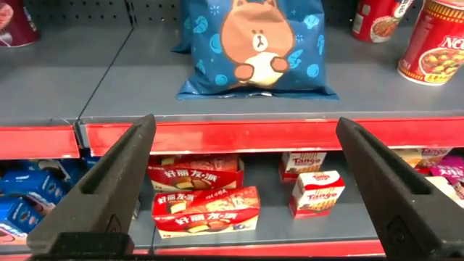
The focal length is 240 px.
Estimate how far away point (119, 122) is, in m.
0.294
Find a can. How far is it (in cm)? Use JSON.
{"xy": [432, 60], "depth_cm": 33.3}
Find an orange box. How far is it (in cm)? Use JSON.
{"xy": [200, 212], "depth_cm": 54.4}
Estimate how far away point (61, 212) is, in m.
0.068
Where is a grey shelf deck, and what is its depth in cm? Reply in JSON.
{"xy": [346, 225], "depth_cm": 63.1}
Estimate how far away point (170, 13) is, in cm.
48.2
